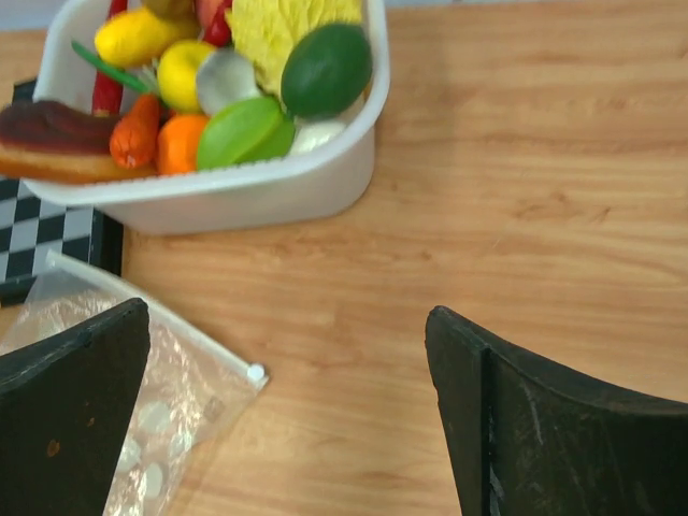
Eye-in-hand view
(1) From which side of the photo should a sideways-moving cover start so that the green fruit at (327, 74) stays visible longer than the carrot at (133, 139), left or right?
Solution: left
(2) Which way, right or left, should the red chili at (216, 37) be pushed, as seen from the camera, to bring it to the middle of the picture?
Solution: right
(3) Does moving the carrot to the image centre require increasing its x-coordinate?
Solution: yes
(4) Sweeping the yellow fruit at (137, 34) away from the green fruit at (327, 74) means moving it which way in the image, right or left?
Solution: left
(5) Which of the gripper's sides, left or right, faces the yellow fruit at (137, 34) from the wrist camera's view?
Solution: left
